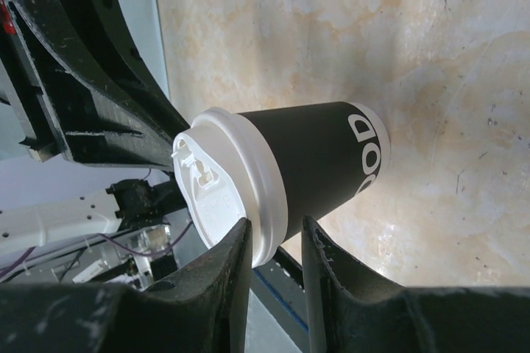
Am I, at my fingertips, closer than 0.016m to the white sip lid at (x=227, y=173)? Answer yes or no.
no
